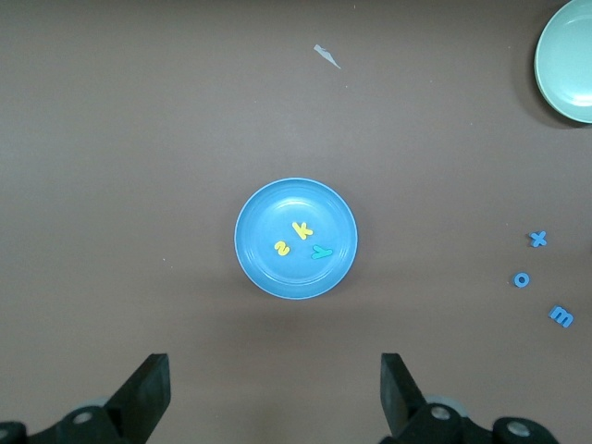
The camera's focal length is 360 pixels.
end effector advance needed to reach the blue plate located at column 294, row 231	17 inches.
